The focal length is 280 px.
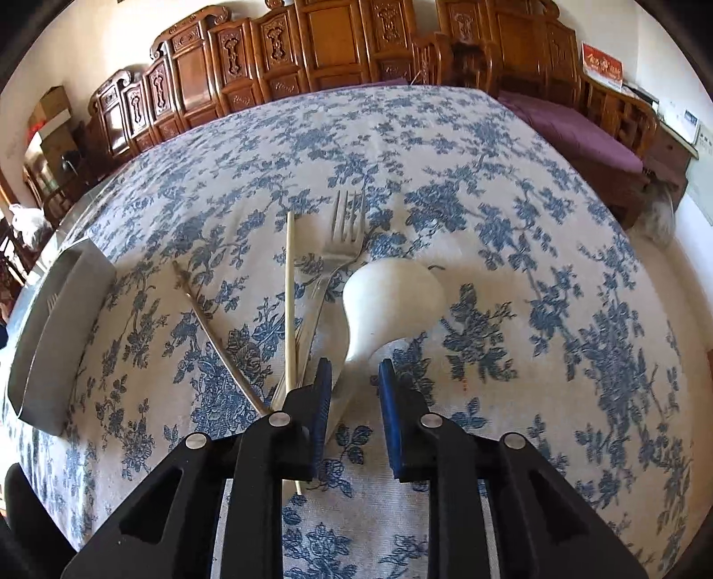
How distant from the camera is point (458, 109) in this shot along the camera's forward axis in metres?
0.334

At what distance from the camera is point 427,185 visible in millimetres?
214

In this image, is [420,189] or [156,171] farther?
[156,171]

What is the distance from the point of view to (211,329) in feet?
0.523

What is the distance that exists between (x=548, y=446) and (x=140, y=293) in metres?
0.313

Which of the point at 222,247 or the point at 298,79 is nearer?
the point at 222,247

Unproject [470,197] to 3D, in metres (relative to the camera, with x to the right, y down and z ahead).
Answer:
(0.094, -0.084, 0.199)

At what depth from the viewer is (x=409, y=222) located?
0.189 meters

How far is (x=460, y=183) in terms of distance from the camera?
0.695 feet

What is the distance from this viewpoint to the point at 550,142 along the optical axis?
0.504m

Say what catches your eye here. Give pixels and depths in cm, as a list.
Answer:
- light chopstick [290, 285]: 16.6 cm
- metal fork [341, 241]: 18.6 cm
- white spoon [392, 294]: 11.8 cm

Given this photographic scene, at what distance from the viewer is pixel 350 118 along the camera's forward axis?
0.339m

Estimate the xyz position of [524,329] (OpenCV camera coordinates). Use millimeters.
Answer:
(94, 16, 131)

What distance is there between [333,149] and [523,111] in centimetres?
68.8

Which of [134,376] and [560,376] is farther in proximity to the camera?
[134,376]

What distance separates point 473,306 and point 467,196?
108 mm

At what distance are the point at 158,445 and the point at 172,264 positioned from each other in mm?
155

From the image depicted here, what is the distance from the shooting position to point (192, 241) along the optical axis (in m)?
0.218
